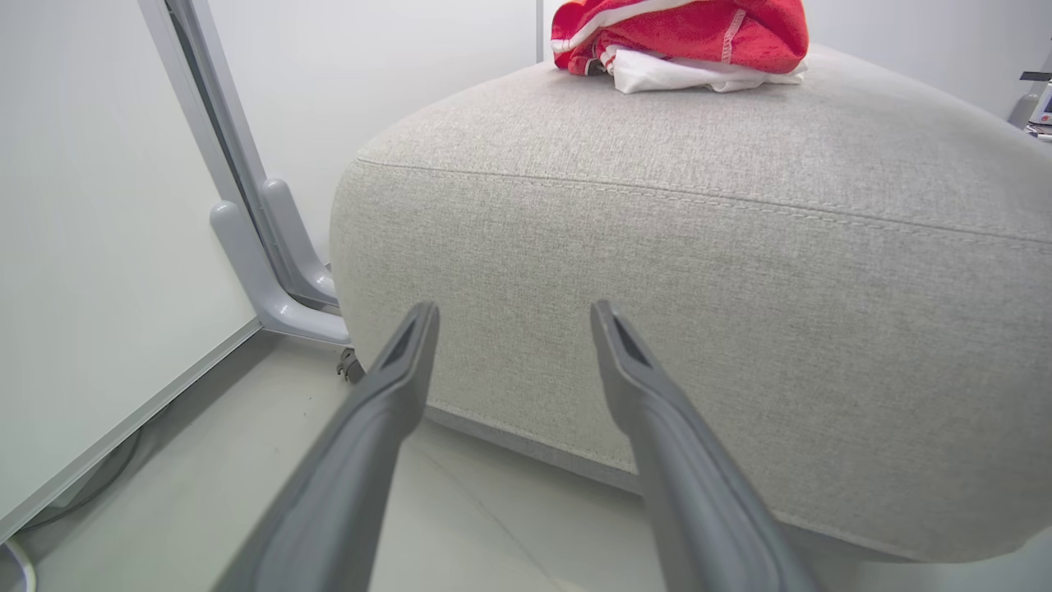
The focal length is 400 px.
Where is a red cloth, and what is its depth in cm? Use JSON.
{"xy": [732, 31], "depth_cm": 27.6}
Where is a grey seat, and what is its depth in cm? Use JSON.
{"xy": [805, 223], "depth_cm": 19.9}
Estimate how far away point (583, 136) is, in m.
0.259
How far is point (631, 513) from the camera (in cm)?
39.8
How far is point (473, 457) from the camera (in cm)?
45.5
